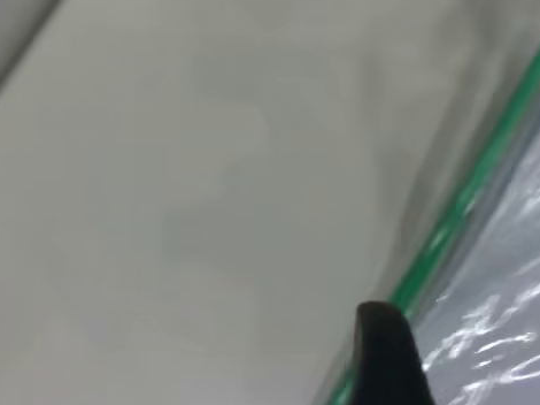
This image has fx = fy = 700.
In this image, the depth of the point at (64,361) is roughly 312 millimetres.
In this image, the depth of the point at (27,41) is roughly 373 millimetres.
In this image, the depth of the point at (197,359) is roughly 319 millimetres.
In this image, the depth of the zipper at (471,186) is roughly 366 millimetres.
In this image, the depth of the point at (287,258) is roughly 338 millimetres.
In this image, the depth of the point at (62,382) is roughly 308 millimetres.
